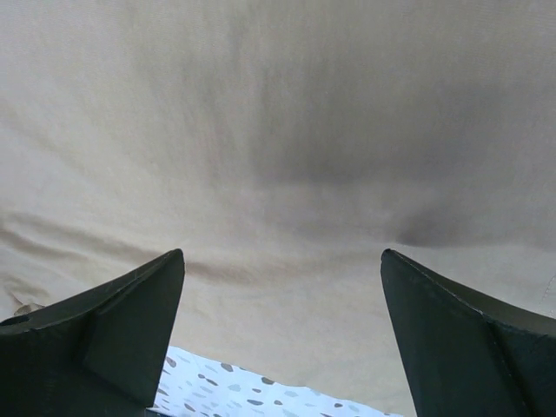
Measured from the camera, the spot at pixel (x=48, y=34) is 15 centimeters away.
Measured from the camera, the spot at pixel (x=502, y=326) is 7 centimeters away.
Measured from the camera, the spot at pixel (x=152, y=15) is 13 centimeters away.
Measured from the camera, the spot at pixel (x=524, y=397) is 6 centimeters away.
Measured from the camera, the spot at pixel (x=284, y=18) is 11 centimeters away.
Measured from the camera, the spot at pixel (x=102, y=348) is 8 centimeters away.
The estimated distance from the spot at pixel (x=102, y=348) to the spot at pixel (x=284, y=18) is 11 centimeters.
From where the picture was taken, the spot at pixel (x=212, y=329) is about 27 centimeters away.
